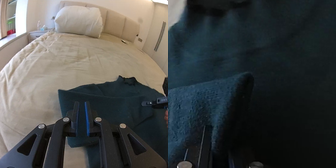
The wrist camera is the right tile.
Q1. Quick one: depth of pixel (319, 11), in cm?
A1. 11.2 centimetres

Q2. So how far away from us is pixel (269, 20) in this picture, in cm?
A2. 12.8 centimetres

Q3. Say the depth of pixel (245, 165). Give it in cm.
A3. 7.8 centimetres

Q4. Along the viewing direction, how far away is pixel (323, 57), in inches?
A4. 4.2 inches

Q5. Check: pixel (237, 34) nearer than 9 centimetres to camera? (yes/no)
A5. no

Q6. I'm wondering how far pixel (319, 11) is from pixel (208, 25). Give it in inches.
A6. 3.8 inches

